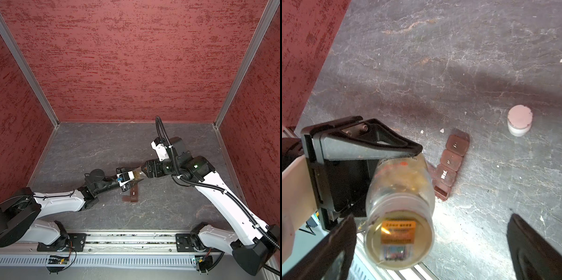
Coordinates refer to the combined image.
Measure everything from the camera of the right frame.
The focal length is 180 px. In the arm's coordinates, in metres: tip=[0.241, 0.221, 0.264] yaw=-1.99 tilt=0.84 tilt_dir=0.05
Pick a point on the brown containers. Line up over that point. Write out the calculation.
Brown containers: pixel (444, 176)
Spot straight below the gripper: (430, 225)
Error right in the image ≈ -0.080 m, after correcting for the viewing angle (in raw pixels, the point is right of the landing spot)
Error up in the image ≈ 0.025 m
Image right, in the arm's axes = (cos(yaw), sin(yaw)) = (cos(-1.99), sin(-1.99)) = (-0.407, -0.913)
Image up, in the arm's axes = (-sin(yaw), cos(yaw)) = (0.913, -0.407)
Move = error right · image right + error up · image up = -0.080 · (-0.407, -0.913) + 0.025 · (0.913, -0.407) = (0.055, 0.063) m
Target = tip + move = (0.241, 0.221) + (0.055, 0.063) = (0.296, 0.284) m
Length of the move = √(0.055² + 0.063²) = 0.084 m
Already lined up (within 0.02 m)? 0.084 ≥ 0.02, so no
